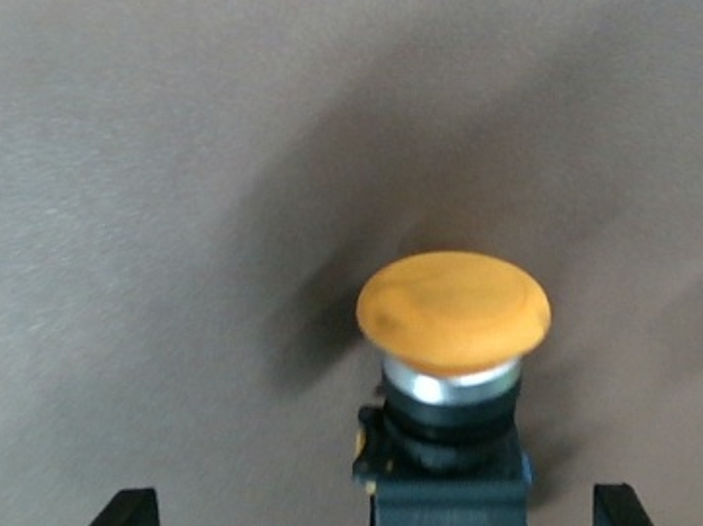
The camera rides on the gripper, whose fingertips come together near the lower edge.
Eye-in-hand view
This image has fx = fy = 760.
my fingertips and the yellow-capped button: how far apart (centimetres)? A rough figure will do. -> approx 5 centimeters
